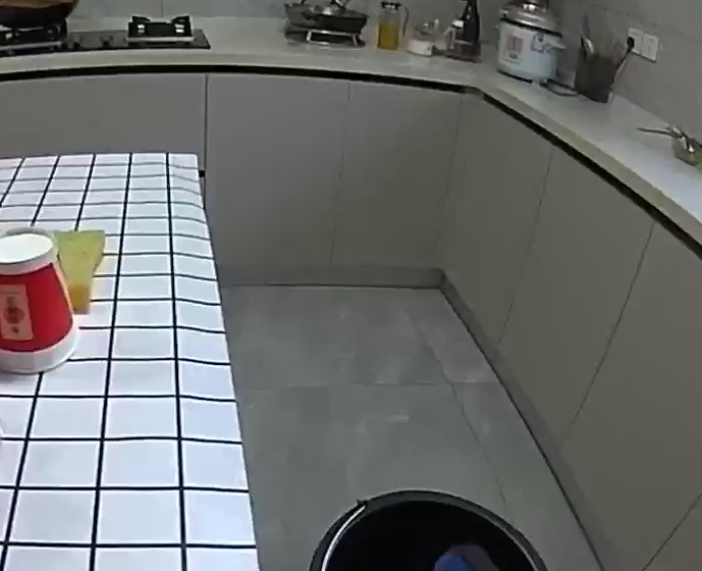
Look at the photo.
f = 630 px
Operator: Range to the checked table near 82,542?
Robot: 26.8 cm
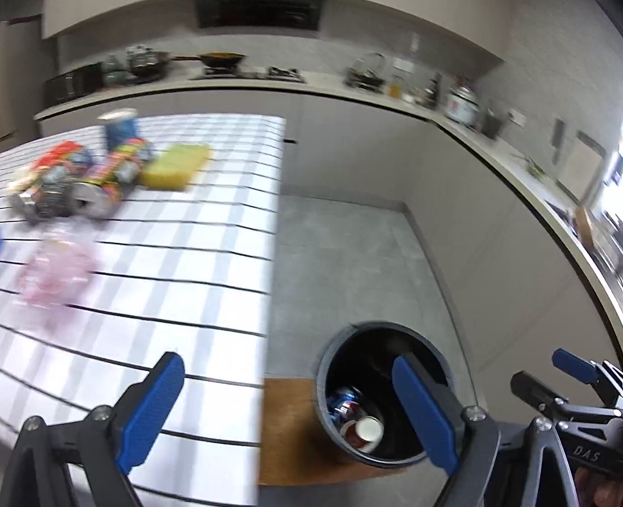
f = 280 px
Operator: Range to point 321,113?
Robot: 154.2 cm
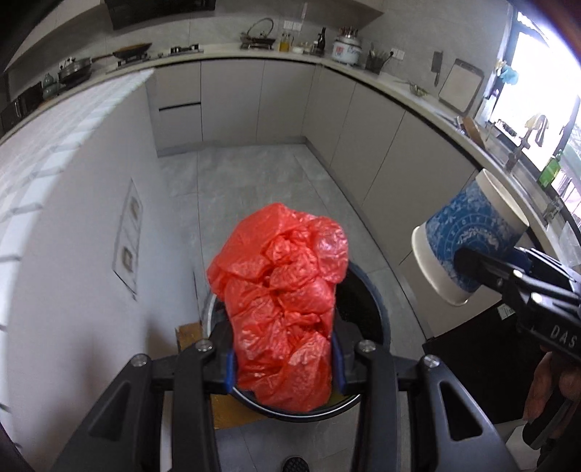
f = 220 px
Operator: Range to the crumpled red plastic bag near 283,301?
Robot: 8.9 cm
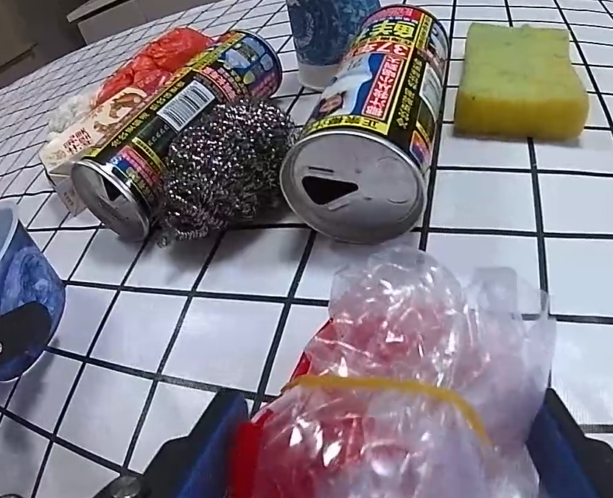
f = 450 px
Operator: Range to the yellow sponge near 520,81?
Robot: 19.3 cm
